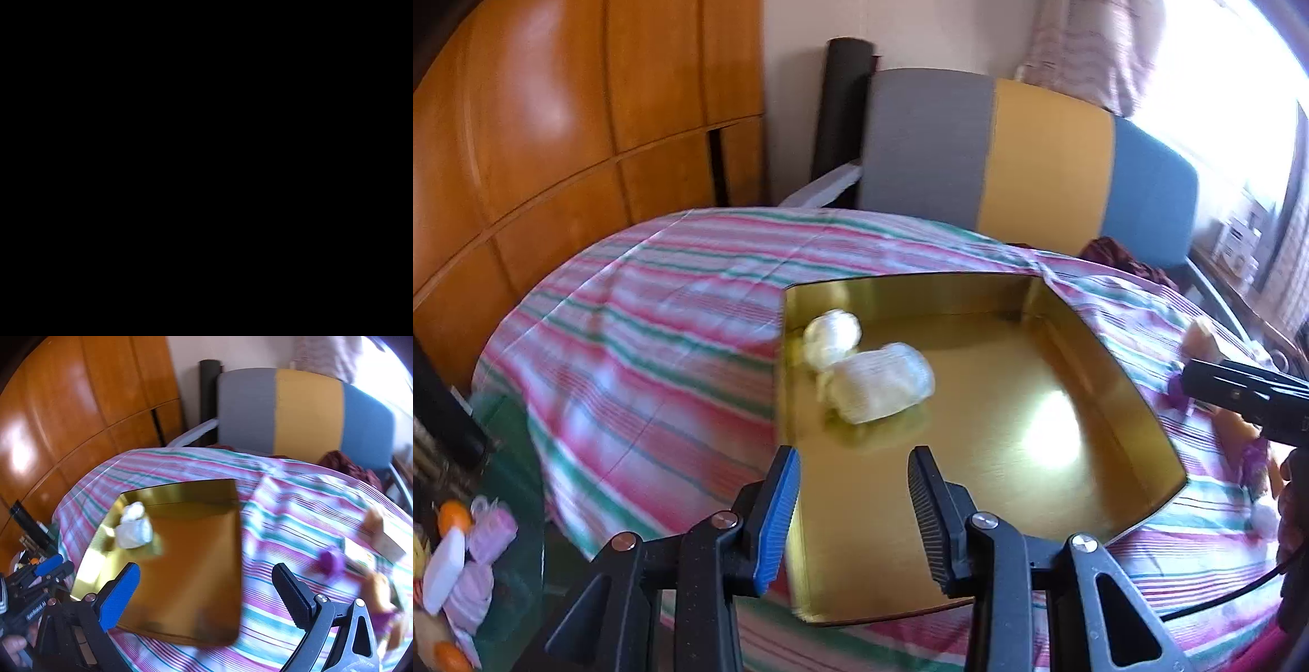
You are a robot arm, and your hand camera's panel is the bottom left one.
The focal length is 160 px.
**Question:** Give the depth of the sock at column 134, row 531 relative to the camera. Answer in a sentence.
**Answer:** The camera sees the sock at column 134, row 531 at a depth of 26.1 cm.

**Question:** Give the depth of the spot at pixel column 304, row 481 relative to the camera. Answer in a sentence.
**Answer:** The camera sees the spot at pixel column 304, row 481 at a depth of 32.6 cm.

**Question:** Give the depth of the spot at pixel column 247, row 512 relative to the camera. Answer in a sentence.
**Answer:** The camera sees the spot at pixel column 247, row 512 at a depth of 29.0 cm.

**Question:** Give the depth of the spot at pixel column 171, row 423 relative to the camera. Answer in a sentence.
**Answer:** The camera sees the spot at pixel column 171, row 423 at a depth of 115.9 cm.

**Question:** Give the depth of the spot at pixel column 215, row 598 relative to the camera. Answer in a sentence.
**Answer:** The camera sees the spot at pixel column 215, row 598 at a depth of 20.4 cm.

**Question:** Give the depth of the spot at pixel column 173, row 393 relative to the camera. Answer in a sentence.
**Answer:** The camera sees the spot at pixel column 173, row 393 at a depth of 104.1 cm.

